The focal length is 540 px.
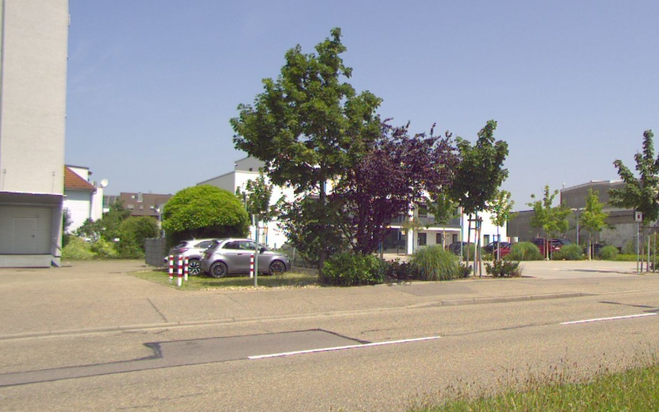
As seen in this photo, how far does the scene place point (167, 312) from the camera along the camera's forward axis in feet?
35.8

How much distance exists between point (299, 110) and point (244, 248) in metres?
8.12

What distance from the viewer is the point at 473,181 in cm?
1790

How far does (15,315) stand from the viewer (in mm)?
10493

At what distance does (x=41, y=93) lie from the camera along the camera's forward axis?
31.5 metres

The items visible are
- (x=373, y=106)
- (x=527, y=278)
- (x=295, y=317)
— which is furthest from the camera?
(x=527, y=278)

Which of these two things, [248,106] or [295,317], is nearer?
[295,317]

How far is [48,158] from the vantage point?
31.6 metres

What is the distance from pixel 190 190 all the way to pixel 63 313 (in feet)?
60.5

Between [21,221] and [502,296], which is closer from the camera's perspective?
[502,296]

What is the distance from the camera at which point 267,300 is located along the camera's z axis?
12.5 m

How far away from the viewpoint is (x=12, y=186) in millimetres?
28805

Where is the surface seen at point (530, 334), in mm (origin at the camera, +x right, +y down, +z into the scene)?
(3241, 1986, 8412)

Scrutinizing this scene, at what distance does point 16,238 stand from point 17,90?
752 centimetres

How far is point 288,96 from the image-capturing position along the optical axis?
50.8ft

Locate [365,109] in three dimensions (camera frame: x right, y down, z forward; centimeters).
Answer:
(113, -276, 1625)

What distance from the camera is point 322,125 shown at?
14496 millimetres

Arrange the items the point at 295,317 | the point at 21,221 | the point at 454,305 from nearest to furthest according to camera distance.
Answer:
the point at 295,317 → the point at 454,305 → the point at 21,221

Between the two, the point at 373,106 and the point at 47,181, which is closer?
the point at 373,106

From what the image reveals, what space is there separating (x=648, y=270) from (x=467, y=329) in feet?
57.1

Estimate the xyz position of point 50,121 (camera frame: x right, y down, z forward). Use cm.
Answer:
(-1495, -436, 3167)

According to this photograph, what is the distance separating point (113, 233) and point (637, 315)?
51.4 m

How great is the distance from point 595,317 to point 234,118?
11106 mm
